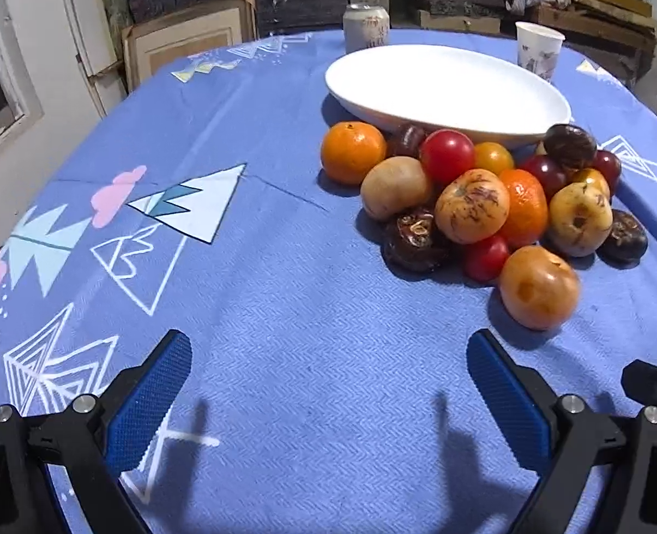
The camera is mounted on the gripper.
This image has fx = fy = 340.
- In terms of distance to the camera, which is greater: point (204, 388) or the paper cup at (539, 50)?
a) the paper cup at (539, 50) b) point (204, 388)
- a)
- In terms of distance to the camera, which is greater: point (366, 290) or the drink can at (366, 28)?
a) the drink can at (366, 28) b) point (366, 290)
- a)
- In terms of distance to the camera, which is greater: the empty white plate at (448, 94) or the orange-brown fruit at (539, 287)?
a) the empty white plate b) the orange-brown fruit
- a)
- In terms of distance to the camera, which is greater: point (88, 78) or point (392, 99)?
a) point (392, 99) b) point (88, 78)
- b)
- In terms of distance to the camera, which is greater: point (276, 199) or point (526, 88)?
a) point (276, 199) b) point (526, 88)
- b)
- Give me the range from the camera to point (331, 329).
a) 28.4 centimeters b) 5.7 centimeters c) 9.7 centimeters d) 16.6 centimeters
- d)
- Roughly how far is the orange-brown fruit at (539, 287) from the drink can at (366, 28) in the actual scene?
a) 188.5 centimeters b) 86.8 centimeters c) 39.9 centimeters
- c)
